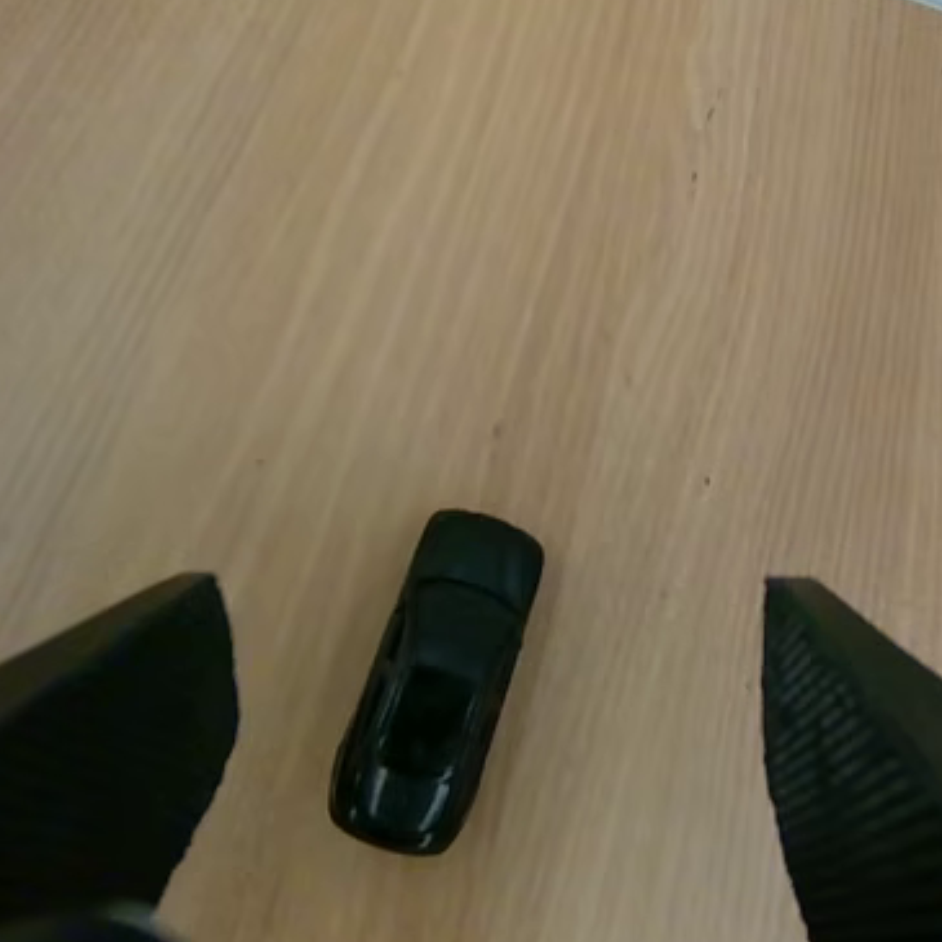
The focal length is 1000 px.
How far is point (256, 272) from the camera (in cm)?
23.9
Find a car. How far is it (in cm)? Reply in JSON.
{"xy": [442, 677], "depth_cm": 19.3}
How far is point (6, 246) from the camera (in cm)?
22.8
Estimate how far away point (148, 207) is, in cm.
23.9
